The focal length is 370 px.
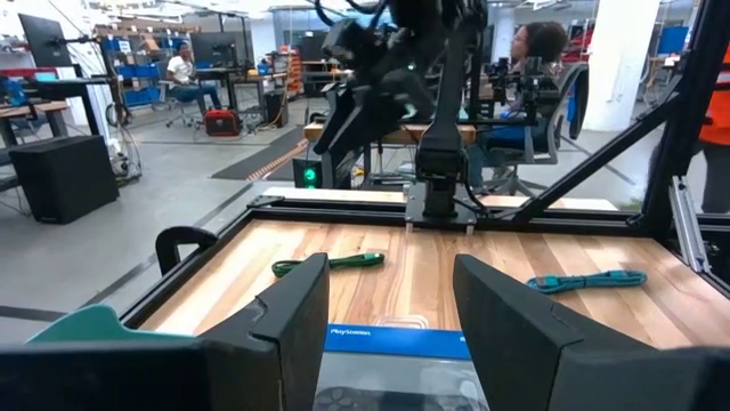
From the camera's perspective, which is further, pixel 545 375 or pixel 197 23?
pixel 197 23

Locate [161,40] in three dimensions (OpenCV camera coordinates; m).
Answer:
(-2.845, -2.315, 5.048)

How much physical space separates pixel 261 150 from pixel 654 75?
5061 mm

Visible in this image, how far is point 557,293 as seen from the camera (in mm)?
487

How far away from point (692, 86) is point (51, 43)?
4526mm

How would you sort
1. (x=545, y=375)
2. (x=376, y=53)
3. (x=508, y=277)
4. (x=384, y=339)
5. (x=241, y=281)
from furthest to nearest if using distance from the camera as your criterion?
(x=241, y=281), (x=376, y=53), (x=384, y=339), (x=508, y=277), (x=545, y=375)

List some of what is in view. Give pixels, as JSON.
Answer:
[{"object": "teal cable", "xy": [587, 280]}, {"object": "green cable", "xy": [329, 265]}]

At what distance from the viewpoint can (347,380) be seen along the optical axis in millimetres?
300

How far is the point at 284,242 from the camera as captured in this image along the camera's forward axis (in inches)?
25.09

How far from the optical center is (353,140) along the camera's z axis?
1.327ft

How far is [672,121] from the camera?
55.0 cm

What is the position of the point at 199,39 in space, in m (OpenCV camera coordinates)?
(-2.295, -2.300, 4.991)

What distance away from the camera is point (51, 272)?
2.15 metres

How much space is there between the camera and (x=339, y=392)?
0.955 ft

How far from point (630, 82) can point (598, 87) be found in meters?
0.35

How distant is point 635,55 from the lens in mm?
4278

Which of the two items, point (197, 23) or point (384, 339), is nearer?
point (384, 339)

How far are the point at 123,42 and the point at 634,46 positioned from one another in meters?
6.26
